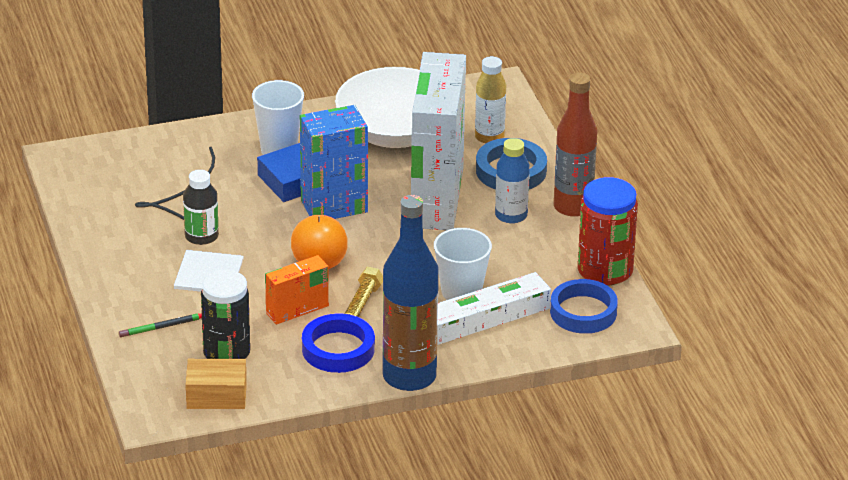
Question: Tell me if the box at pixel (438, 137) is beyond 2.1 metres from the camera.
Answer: yes

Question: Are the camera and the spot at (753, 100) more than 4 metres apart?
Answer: yes

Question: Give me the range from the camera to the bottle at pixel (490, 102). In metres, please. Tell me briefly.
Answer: Maybe 4.66 metres.

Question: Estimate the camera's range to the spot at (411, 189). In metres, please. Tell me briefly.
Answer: Maybe 4.49 metres.

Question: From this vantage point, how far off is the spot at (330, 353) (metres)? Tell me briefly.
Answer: Around 4.26 metres.

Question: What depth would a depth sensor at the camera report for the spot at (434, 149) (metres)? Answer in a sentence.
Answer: The depth is 4.44 metres.

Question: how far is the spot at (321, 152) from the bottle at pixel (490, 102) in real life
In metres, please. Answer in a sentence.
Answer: My estimate is 0.33 metres.

